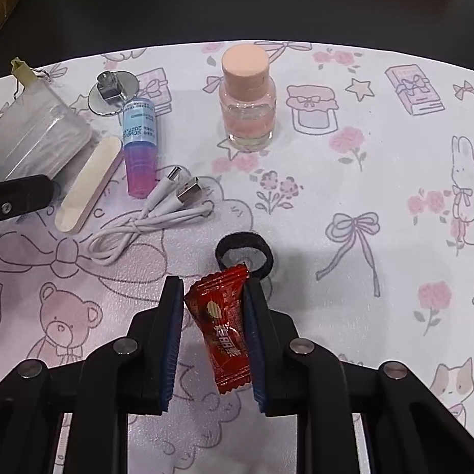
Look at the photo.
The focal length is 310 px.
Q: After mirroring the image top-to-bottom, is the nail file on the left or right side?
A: left
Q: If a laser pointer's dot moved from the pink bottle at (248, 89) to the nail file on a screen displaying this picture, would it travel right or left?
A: left
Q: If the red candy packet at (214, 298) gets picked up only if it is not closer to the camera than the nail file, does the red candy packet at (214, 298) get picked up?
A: no
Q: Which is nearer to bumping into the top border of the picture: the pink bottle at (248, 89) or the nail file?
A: the pink bottle
